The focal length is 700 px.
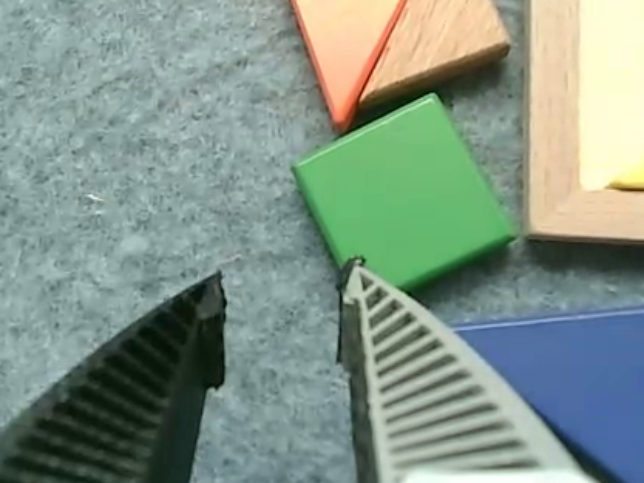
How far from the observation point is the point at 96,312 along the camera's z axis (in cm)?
16.3

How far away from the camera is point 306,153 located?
0.530ft

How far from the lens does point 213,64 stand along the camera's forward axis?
6.62 inches

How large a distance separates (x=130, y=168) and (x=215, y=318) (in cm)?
6.7

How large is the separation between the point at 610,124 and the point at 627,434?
6.0 centimetres

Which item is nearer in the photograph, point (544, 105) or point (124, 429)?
point (124, 429)

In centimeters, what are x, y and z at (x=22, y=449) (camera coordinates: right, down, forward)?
(-3.6, 2.5, 8.2)

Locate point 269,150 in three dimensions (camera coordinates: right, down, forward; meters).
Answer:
(-0.012, -0.021, 0.163)

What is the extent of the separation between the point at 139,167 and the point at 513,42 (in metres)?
0.09

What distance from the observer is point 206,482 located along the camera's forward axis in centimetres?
15.3

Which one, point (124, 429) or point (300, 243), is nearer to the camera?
point (124, 429)

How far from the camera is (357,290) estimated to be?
11.7 cm

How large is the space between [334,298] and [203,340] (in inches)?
1.88

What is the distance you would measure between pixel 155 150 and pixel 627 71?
107mm

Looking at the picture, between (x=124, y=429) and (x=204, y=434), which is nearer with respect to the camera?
(x=124, y=429)

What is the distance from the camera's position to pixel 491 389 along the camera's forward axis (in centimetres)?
9.3

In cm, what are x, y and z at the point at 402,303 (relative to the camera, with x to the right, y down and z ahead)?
(1.3, 1.0, 11.2)

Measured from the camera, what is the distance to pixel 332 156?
0.496 feet

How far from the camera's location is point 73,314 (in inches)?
6.44

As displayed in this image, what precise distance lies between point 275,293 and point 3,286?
6.8cm

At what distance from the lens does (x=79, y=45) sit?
17.4 centimetres
